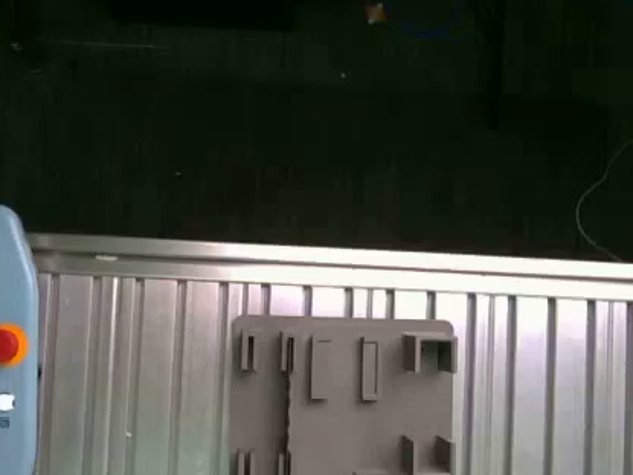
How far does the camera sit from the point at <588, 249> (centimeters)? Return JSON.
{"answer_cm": 109.9}

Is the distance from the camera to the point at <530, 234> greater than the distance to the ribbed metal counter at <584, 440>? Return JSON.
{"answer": true}

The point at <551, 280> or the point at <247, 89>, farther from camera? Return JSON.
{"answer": "point at <247, 89>"}

